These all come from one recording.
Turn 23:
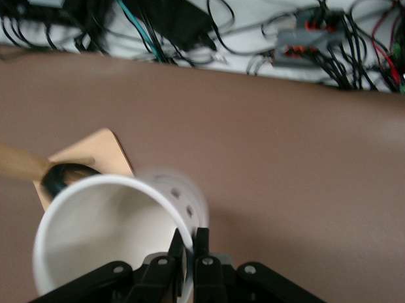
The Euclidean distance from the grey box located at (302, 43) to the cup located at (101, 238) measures 0.46 m.
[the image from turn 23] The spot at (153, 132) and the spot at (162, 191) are 0.34 m apart.
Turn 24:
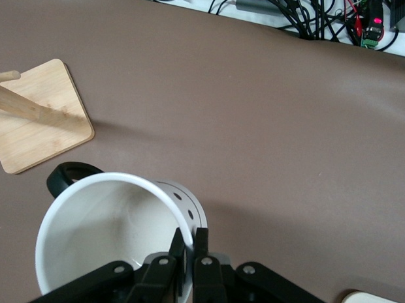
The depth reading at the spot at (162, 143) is 0.44 m.
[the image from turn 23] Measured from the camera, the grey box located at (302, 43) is 0.46 m away.
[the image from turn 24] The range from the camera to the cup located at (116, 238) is 0.20 m.
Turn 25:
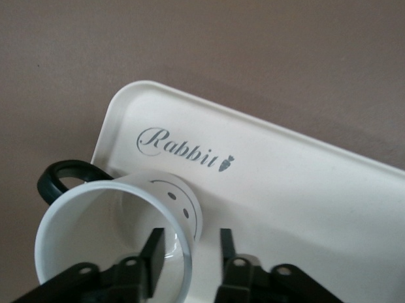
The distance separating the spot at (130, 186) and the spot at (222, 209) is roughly 0.10 m.
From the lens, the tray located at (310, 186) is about 0.21 m away.
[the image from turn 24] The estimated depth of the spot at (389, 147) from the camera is 0.43 m.
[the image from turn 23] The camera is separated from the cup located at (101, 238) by 0.19 m.
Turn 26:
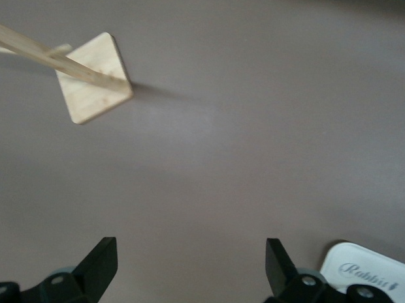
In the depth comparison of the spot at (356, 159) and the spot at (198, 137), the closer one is the spot at (356, 159).
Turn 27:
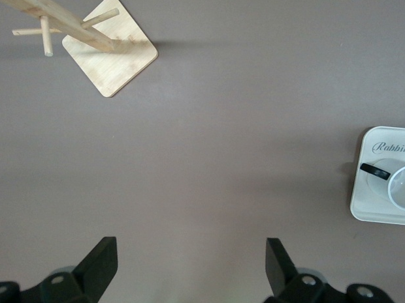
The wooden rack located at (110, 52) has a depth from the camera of 0.57 m.
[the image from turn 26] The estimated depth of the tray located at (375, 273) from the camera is 0.41 m.
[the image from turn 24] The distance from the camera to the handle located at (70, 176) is 0.18 m.
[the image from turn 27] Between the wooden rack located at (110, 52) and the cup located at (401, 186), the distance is 0.72 m.
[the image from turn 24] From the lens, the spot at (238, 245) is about 0.41 m away.
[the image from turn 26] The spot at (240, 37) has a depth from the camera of 0.49 m.
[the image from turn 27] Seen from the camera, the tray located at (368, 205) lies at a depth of 0.57 m.
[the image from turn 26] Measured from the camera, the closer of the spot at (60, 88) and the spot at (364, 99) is the spot at (364, 99).
